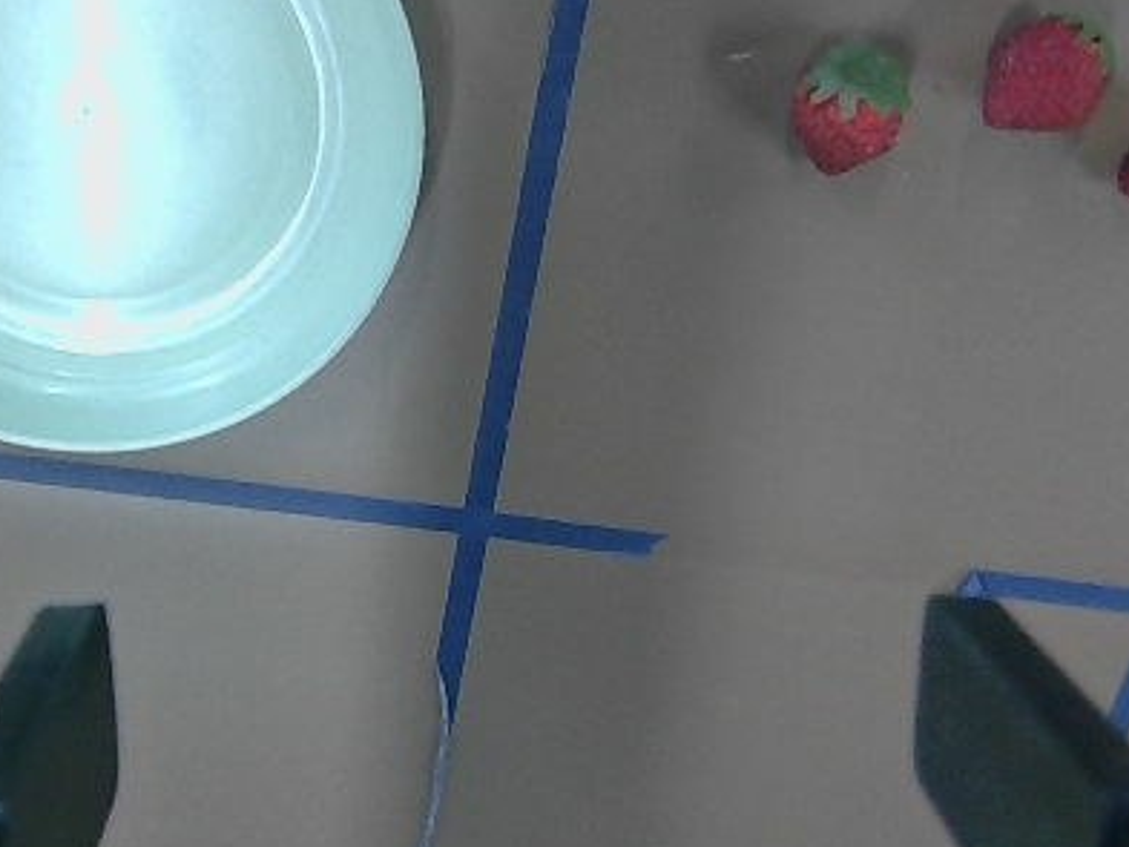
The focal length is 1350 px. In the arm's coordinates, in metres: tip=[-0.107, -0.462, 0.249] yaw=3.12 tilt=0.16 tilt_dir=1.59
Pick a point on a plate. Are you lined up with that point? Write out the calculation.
Plate: pixel (64, 110)
Going straight down, the gripper lands at: (466, 129)
Offset right in the image: about -0.114 m
Offset up in the image: about 0.010 m
Image right, in the arm's axes = (cos(yaw), sin(yaw)) = (cos(3.12), sin(3.12)) = (-1.000, 0.022)
Image up, in the arm's axes = (-sin(yaw), cos(yaw)) = (-0.022, -1.000)
Move = offset right * image right + offset up * image up = -0.114 * (-1.000, 0.022) + 0.010 * (-0.022, -1.000) = (0.114, -0.013) m
New position = tip + move = (-0.107, -0.462) + (0.114, -0.013) = (0.007, -0.475) m
Length of the move = sqrt(0.114^2 + (-0.013)^2) = 0.115 m
Lined up (within 0.02 m)? 0.115 >= 0.02, so no
